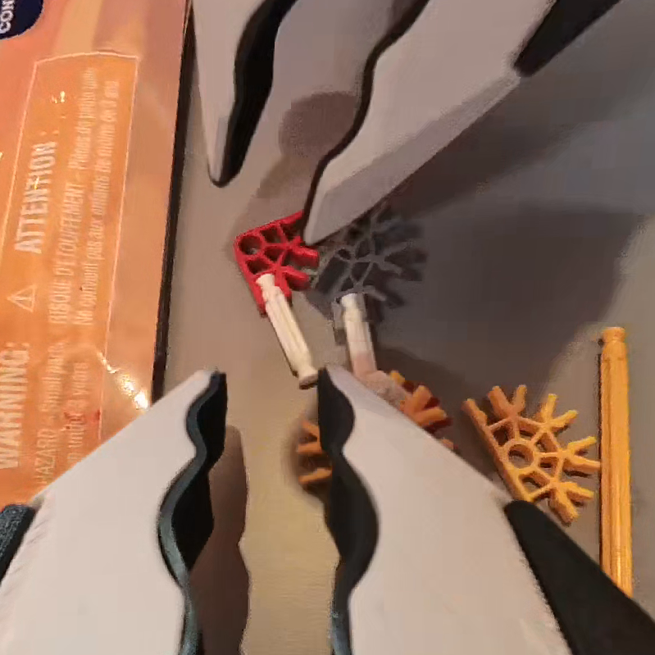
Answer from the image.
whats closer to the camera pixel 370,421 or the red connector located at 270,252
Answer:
Pixel 370,421
